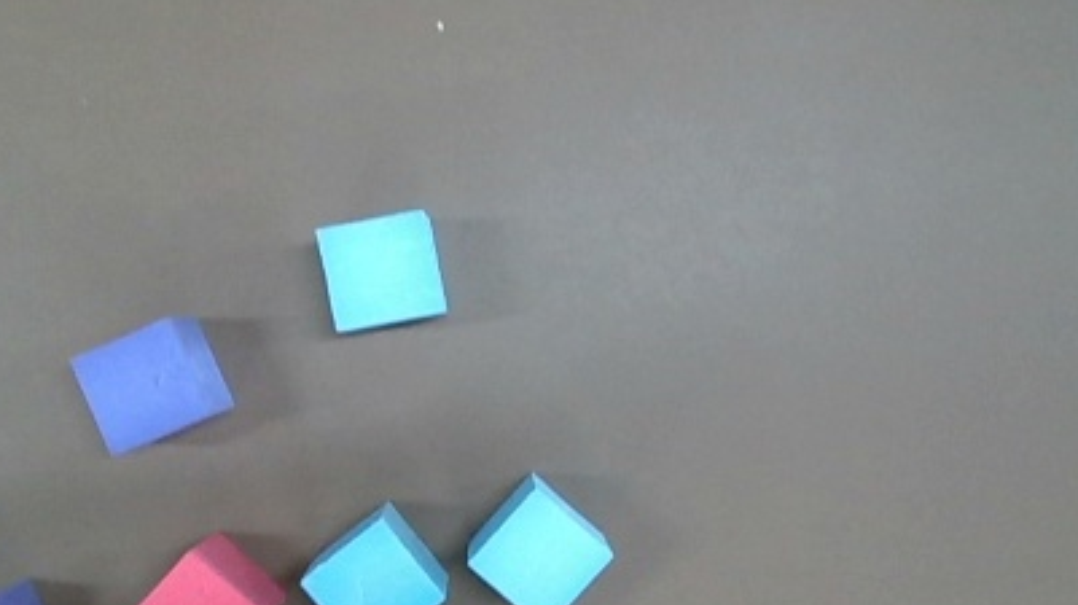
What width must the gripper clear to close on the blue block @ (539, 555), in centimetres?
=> 6.7 centimetres wide.
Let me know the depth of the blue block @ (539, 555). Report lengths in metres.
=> Around 0.598 metres.
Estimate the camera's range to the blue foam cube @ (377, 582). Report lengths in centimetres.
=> Roughly 59.3 centimetres.
